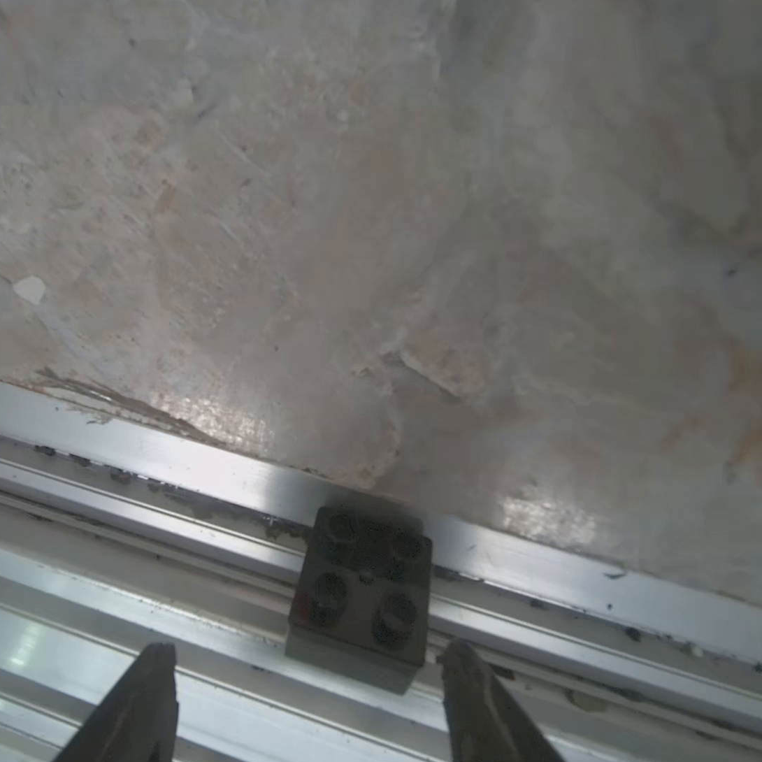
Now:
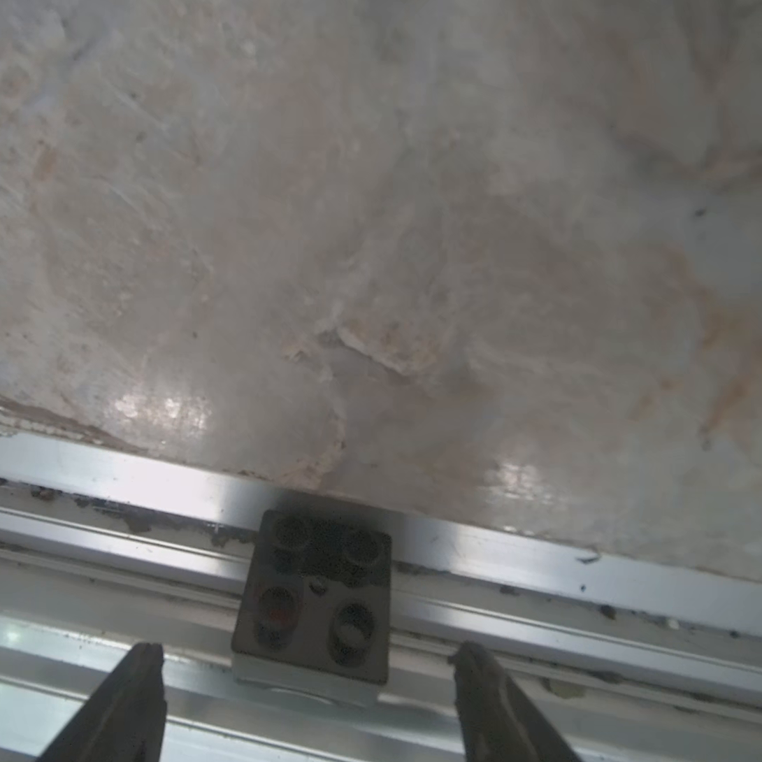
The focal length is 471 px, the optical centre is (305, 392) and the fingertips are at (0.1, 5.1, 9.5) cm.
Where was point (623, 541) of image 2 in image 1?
[649, 561]
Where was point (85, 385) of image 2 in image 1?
[179, 384]
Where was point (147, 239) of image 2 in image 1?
[244, 265]
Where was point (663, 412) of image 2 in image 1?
[691, 445]
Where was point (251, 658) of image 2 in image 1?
[305, 631]
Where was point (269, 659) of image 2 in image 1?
[321, 634]
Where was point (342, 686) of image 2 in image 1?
[384, 665]
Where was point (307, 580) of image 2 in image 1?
[356, 570]
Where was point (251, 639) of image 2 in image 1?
[305, 616]
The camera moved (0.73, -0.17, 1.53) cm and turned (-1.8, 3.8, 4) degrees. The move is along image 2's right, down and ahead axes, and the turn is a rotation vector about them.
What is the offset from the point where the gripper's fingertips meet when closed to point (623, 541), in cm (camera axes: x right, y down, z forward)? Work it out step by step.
Match in image 1: (649, 561)
Lens distortion: small, but non-square pixels can throw off triangulation
Estimated depth ≈ 9.5 cm
Right of the camera ≈ 6.4 cm
Down from the camera ≈ 2.8 cm
From the fingertips = (right, down, depth) − fingertips = (6.4, 2.8, 9.5) − (0.1, 5.1, 9.5) = (6.3, -2.3, 0.0) cm
Between the fingers? no
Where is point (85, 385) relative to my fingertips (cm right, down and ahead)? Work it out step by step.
Match in image 1: (179, 384)
Lens distortion: small
Corrected for the turn = (179, 384) rotated by (1.8, -3.8, -4) degrees = (144, 379)
Disparity in x = 144 − 85 = 59 px
Pixels from centre = 144 − 305 = -161 px
Depth = (focal length × move right − pixels from centre × move ahead) / disparity = (471 × 0.73 − (-161) × 1.53) / 59 = (343.83 − (-246.33)) / 59 = 590.16 / 59 = 10.0 cm
Right of the camera = (x − centre x) × depth / focal length = (85 − 305) × 10.0 / 471 = -4.7 cm
Down from the camera = (y − centre y) × depth / focal length = (385 − 392) × 10.0 / 471 = -0.1 cm
From the fingertips = (right, down, depth) − fingertips = (-4.7, -0.1, 10.0) − (0.1, 5.1, 9.5) = (-4.8, -5.2, 0.5) cm
Between the fingers? no
